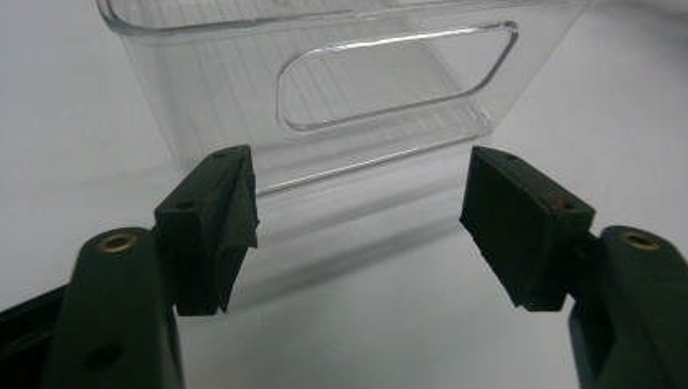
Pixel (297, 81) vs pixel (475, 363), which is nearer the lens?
pixel (475, 363)
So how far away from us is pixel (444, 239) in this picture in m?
0.156 metres
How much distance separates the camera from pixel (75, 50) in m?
0.177 metres
